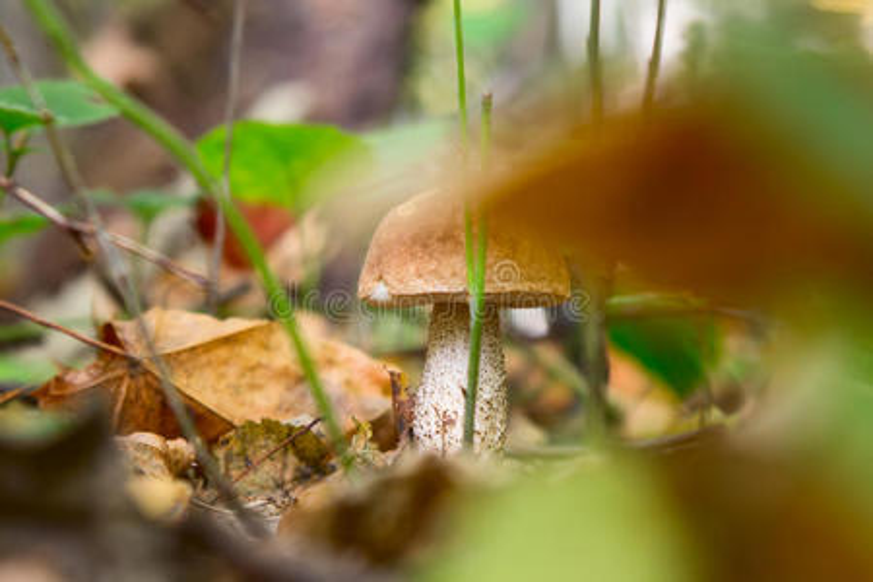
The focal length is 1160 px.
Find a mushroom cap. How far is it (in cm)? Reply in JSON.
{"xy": [441, 260], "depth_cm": 40.3}
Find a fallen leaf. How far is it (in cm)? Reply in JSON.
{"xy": [222, 375], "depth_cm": 44.6}
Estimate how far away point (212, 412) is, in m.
0.434
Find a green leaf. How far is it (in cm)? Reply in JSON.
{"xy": [282, 160], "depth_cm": 54.0}
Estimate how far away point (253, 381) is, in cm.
45.3
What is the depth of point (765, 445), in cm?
19.4
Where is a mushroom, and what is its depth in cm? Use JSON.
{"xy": [443, 282], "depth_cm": 40.3}
